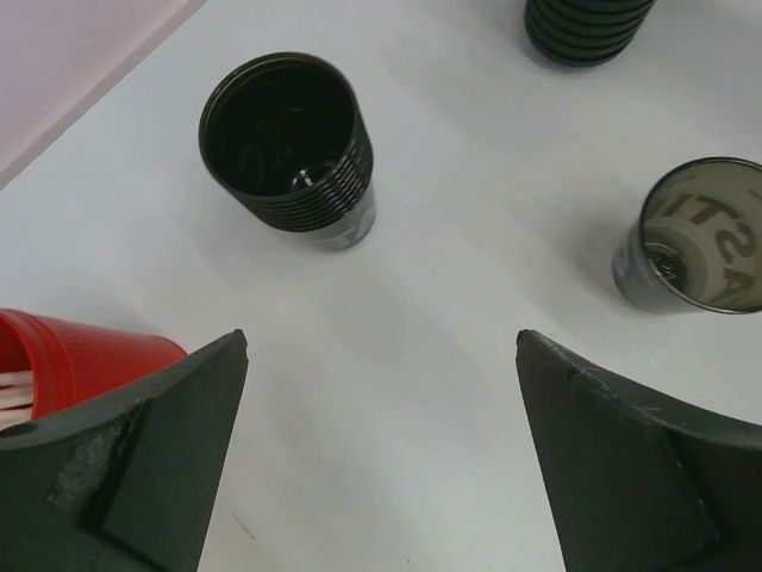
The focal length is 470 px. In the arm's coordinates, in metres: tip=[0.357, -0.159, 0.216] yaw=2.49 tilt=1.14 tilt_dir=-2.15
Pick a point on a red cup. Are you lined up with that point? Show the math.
Red cup: pixel (77, 362)
Where the gripper would land, going straight down: (427, 380)
Gap right in the image ~ -0.180 m
Gap up in the image ~ 0.006 m
Image right, in the arm's axes = (cos(yaw), sin(yaw)) = (cos(2.49), sin(2.49)) = (-0.795, 0.606)
Image up, in the arm's axes = (-sin(yaw), cos(yaw)) = (-0.606, -0.795)
Move = gap right * image right + gap up * image up = -0.180 * (-0.795, 0.606) + 0.006 * (-0.606, -0.795) = (0.139, -0.114) m
Goal = tip + move = (0.357, -0.159) + (0.139, -0.114) = (0.496, -0.273) m
Length of the move = sqrt(0.139**2 + (-0.114)**2) = 0.180 m
Lined up (within 0.02 m)? 0.180 >= 0.02, so no
